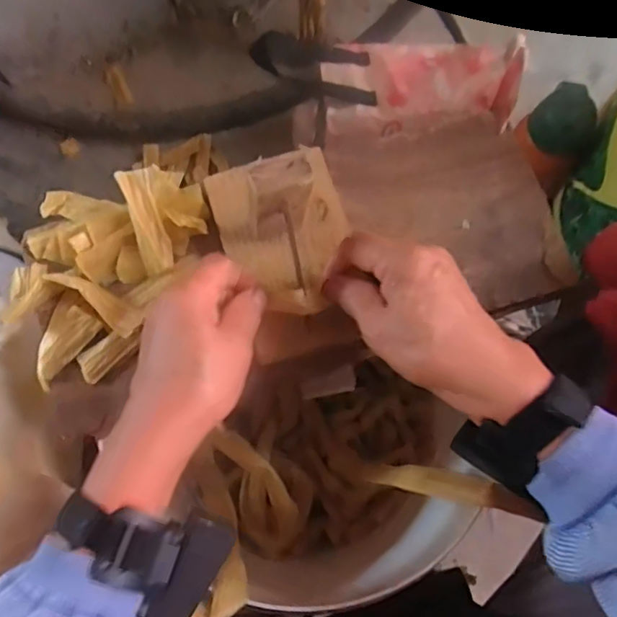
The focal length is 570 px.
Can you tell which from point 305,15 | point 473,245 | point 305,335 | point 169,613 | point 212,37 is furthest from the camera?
point 212,37

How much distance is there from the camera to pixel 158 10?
77.8cm

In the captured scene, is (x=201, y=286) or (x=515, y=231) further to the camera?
(x=515, y=231)

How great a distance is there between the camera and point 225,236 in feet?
1.331

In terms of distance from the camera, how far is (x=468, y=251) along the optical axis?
429 mm

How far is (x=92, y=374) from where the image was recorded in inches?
15.39

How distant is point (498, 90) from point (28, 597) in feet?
2.220

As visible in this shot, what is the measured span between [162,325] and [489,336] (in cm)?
18.6

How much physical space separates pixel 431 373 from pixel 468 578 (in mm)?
295

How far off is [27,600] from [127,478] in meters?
0.068

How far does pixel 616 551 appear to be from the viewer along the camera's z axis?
26.8 cm

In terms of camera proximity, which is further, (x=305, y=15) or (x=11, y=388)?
(x=305, y=15)

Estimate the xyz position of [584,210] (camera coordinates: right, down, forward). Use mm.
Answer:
(299, -106, 618)

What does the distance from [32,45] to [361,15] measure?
0.459m

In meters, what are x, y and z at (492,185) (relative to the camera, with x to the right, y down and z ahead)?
(0.143, -0.095, 0.444)

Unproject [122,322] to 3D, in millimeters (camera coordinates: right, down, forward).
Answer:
(-128, 10, 392)

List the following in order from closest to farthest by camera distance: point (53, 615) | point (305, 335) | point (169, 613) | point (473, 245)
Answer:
point (53, 615), point (169, 613), point (305, 335), point (473, 245)

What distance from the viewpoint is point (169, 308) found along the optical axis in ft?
1.070

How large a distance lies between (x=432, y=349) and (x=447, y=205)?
16.7 cm

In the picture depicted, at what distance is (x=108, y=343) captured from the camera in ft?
1.288

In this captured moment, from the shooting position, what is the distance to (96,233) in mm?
401

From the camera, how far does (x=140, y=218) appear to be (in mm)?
396

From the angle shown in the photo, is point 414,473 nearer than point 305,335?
No
